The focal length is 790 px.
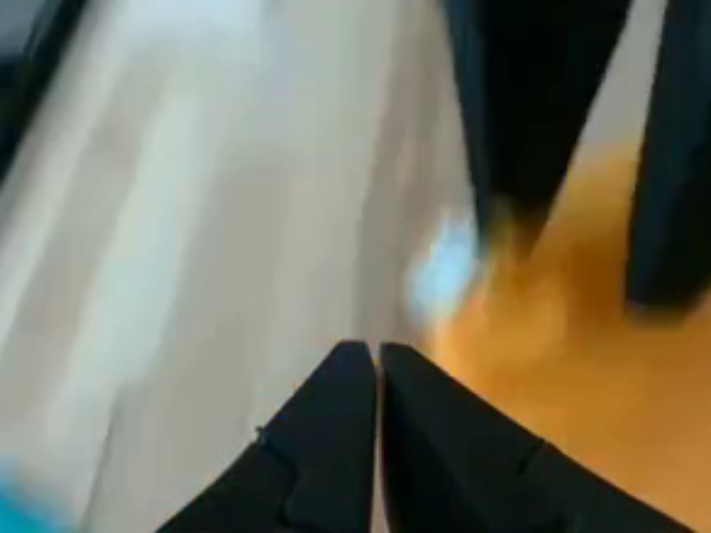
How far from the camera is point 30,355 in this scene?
0.313 m

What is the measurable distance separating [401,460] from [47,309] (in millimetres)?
273

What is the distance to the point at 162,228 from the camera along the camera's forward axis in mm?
319

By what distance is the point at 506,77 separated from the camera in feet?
0.499

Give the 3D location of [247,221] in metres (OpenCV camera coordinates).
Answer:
(-0.041, -0.017, 0.298)

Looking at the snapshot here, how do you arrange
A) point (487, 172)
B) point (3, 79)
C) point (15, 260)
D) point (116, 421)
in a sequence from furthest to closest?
1. point (3, 79)
2. point (15, 260)
3. point (116, 421)
4. point (487, 172)

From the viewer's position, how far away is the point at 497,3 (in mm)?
149

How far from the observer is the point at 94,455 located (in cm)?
26.6

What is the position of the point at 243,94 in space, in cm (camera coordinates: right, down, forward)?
(-5.0, -7.6, 34.6)

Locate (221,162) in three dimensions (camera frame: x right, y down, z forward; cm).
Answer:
(-5.7, -4.3, 32.6)

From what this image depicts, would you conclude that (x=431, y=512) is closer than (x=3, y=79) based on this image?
Yes

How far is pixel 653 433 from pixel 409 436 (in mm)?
126

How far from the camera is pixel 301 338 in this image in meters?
0.254

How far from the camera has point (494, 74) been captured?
0.498 ft

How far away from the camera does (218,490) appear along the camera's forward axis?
0.214 ft

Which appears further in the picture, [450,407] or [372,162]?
[372,162]

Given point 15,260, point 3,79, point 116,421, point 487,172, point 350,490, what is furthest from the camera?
point 3,79

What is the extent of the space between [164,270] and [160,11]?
0.193m

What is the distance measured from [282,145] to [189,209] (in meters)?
0.046

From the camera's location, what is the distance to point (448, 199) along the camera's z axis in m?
0.259

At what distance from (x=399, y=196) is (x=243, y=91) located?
114mm

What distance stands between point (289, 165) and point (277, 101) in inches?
1.60

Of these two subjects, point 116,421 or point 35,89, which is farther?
point 35,89
